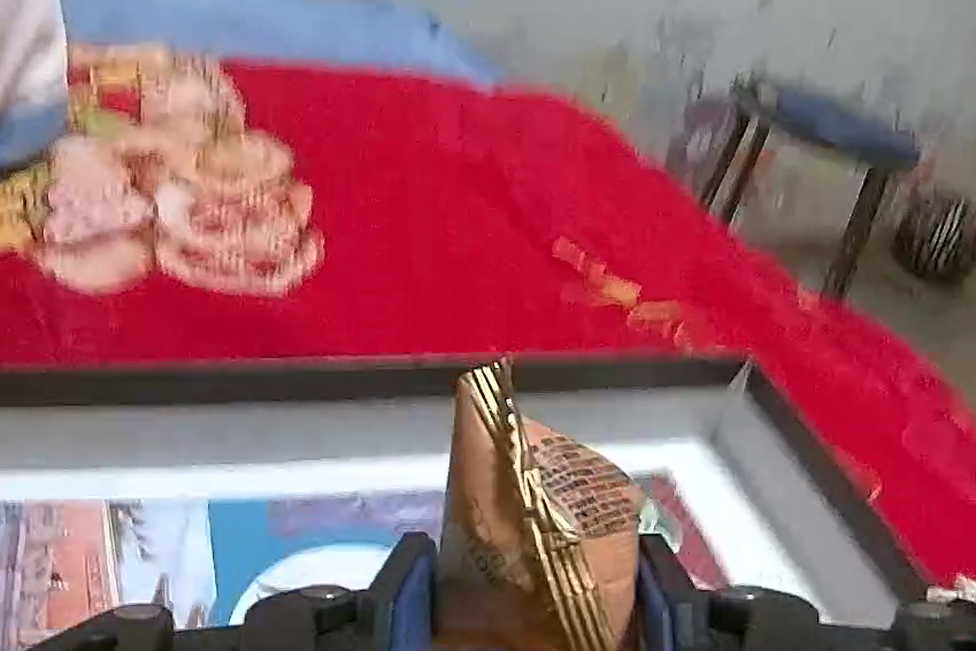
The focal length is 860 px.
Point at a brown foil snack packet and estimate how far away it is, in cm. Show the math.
Pixel: (538, 542)
Edges: (445, 523), (637, 534)
Size in pixels = sqrt((637 - 445)^2 + (534 - 523)^2) = 192 px
True size: about 3.0 cm
Depth = focal length * true size / size in pixels = 860 * 3.0 / 192 = 13.4 cm
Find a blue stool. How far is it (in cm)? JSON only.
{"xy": [806, 116], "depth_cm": 110.7}
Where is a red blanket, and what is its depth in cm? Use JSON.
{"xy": [461, 220], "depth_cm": 44.7}
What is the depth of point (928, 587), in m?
0.240
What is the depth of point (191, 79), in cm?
50.6
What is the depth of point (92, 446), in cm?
23.1
